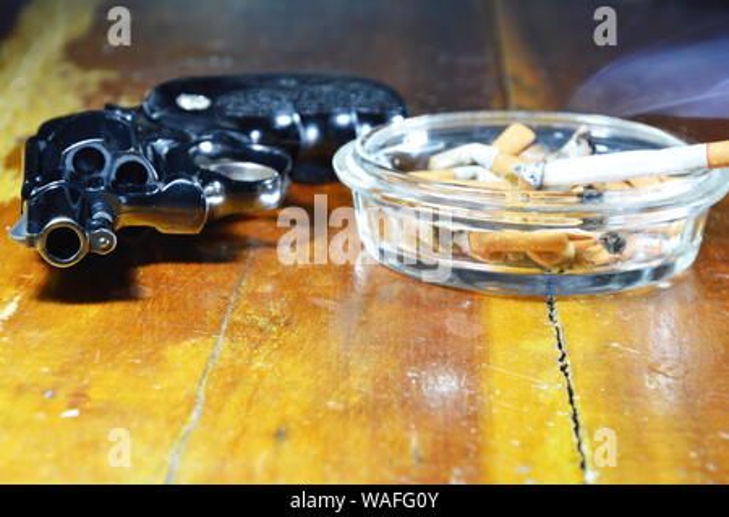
Question: What's the actual width across the revolver muzzle, in millimetres?
Answer: Probably around 14mm.

Question: What would a ruler say the cigarette butt at pixel (517, 242) is, lengthwise, in millimetres?
Answer: Maybe 27mm.

Question: Need to know the nearer one: the cigarette butt at pixel (517, 242) or the revolver grip.
Answer: The cigarette butt is nearer.

Question: Roughly how far is the black revolver at pixel (187, 158) from the cigarette butt at pixel (517, 242) in the actual scene, in millimetres?
Answer: 105mm or so.

Question: Tell me the distance from the viewpoint to the black revolver. Answer in millimetres.
Answer: About 488mm from the camera.

